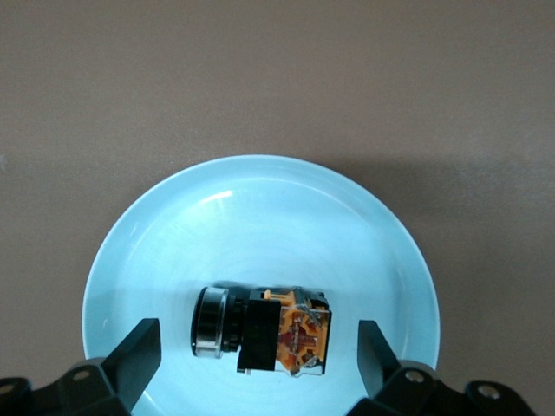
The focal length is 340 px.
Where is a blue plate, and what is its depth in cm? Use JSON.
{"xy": [249, 220], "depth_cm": 17.9}
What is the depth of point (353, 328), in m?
0.184
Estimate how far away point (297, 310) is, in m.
0.162
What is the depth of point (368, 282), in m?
0.179
